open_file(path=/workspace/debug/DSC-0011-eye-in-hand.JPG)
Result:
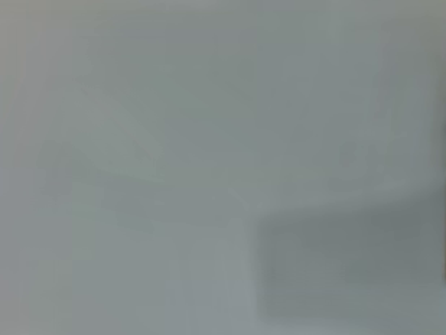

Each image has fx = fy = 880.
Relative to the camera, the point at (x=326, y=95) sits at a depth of 14.8 cm.
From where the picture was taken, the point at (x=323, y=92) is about 14.8 cm away.
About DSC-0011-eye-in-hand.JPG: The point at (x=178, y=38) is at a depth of 15.0 cm.
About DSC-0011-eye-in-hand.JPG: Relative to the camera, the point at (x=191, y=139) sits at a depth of 15.7 cm.
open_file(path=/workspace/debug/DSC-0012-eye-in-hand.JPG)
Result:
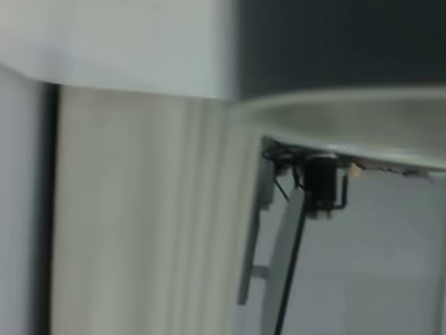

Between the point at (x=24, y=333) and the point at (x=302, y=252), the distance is 255.7 cm.
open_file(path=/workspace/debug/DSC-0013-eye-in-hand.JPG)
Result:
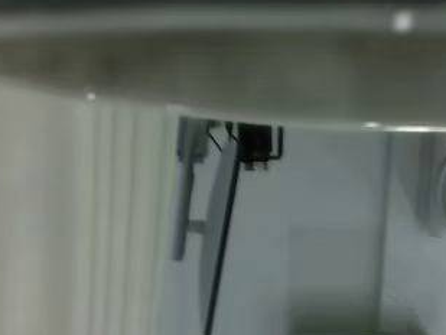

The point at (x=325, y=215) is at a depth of 326.4 cm.
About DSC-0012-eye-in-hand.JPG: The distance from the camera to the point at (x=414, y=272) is 323.3 cm.
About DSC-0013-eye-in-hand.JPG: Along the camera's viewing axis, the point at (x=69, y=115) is 73.7 cm out.
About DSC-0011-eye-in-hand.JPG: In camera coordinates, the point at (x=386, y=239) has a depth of 15.5 cm.
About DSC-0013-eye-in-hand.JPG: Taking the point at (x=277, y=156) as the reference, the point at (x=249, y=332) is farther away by 91.4 cm.
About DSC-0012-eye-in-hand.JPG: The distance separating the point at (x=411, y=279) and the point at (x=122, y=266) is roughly 260.6 cm.
